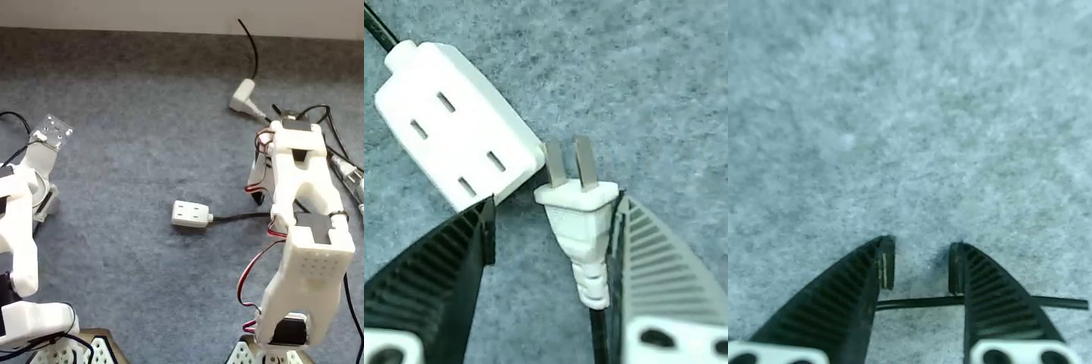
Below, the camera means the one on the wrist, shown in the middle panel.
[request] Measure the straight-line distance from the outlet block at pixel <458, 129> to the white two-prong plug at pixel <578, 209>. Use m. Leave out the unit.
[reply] 0.041
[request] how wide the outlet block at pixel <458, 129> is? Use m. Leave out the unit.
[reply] 0.033
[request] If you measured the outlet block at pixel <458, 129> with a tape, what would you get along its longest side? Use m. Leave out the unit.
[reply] 0.057
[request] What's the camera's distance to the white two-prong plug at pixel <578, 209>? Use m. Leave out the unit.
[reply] 0.117
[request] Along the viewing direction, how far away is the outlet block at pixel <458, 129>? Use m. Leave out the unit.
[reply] 0.125
